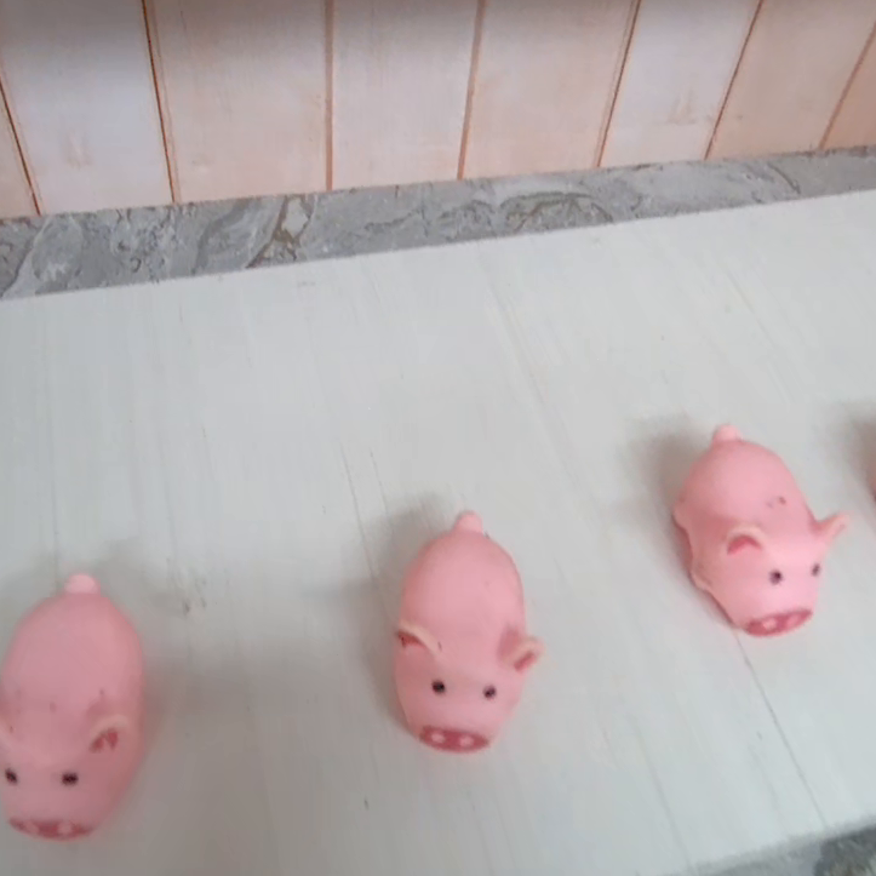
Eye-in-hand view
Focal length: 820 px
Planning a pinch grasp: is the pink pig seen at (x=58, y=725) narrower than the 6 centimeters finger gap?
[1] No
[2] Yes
[2]
